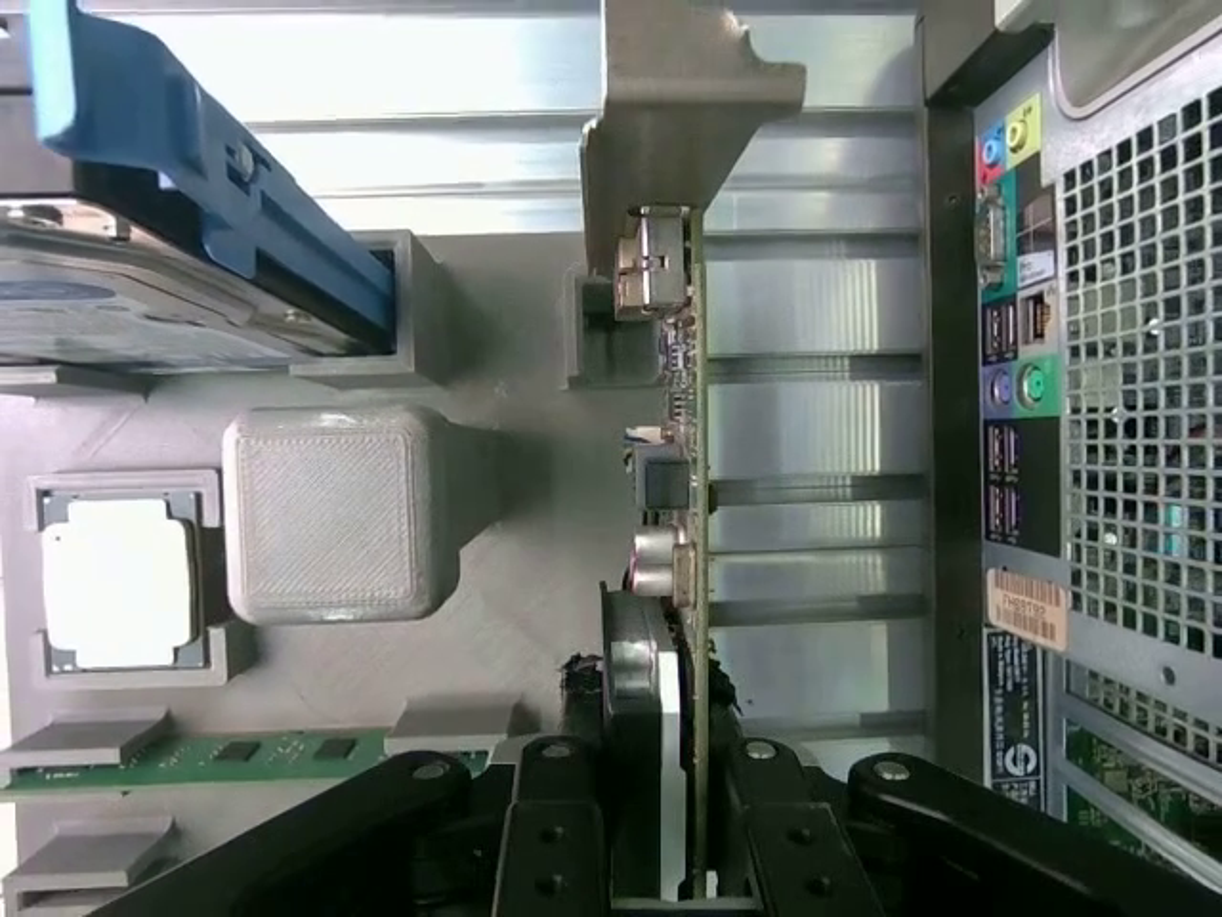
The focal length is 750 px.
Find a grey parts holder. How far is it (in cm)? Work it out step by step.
Location: (354, 505)
Opposite edges: (357, 408), (364, 622)
Apparent size = √((364 - 357)² + (622 - 408)²) = 214 px
Actual size ≈ 2.8 cm
Depth = focal length × actual size / apparent size = 750 × 2.8 / 214 = 9.8 cm
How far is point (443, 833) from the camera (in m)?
0.095
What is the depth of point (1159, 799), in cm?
18.5
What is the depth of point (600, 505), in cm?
24.3
